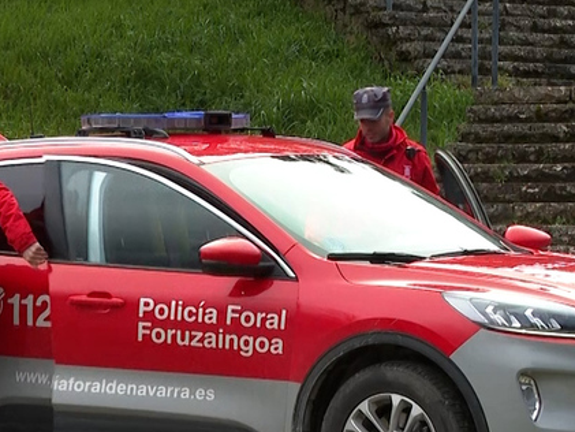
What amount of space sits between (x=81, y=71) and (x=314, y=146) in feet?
35.6

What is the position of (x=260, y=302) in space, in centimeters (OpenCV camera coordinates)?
(-11, 35, 823)

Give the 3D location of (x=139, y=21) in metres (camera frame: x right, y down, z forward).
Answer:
(-1.51, -2.00, 21.17)

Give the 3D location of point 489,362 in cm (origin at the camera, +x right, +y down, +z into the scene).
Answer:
(76, 55, 766)

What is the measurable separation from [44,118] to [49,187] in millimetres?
9863

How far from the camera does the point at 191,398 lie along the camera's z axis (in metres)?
8.34

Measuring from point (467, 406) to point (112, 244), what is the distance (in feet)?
6.03

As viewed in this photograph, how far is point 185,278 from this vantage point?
27.7 feet

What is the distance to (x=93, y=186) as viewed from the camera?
889cm

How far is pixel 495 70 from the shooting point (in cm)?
1921

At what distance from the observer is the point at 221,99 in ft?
63.1

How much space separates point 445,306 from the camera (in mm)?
7803

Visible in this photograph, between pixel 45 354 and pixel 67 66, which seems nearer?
pixel 45 354

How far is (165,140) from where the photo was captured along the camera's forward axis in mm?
9120

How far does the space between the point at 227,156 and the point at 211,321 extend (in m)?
0.87

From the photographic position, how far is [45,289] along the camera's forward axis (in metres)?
8.77

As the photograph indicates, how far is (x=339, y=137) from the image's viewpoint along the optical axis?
18261 millimetres

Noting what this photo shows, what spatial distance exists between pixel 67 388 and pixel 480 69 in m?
12.1

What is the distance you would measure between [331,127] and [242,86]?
4.89 ft

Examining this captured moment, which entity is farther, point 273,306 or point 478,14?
point 478,14

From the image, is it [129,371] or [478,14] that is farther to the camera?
[478,14]
